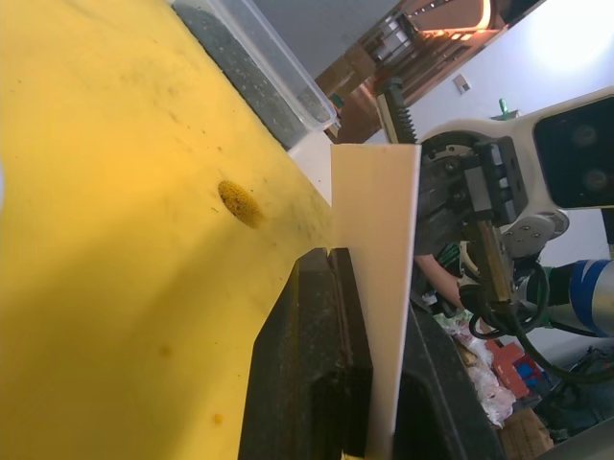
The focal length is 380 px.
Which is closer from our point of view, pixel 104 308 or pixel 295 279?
pixel 295 279

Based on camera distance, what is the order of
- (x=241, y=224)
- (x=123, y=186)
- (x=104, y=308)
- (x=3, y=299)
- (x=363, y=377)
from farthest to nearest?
(x=241, y=224) → (x=123, y=186) → (x=104, y=308) → (x=3, y=299) → (x=363, y=377)

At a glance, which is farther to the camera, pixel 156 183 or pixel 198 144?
pixel 198 144

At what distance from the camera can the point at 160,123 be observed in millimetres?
239

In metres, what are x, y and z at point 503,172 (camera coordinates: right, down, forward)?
(0.080, -0.025, 0.157)

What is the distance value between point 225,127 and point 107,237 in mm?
170

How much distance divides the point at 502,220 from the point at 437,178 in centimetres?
3.2

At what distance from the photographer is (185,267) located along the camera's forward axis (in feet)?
0.620

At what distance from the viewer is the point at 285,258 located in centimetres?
27.0

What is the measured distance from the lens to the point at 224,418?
6.30 inches

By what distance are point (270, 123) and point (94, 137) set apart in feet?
0.716

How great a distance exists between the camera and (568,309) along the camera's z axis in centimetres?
29.9

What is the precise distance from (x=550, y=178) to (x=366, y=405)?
0.157 m

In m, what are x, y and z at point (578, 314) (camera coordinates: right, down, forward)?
(0.207, 0.063, 0.291)

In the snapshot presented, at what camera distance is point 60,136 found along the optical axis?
0.564 feet

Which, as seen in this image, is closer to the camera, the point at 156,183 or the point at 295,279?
the point at 295,279

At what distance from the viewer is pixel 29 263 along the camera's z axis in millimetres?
132

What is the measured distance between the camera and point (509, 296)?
173 mm

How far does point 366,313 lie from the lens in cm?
6.5

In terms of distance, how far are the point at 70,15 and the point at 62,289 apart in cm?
18.5

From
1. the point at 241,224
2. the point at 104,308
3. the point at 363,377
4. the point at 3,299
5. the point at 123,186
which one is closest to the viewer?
the point at 363,377

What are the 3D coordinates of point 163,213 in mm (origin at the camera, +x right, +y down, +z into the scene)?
(-77, -10, 198)

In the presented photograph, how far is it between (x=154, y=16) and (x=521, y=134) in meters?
0.306
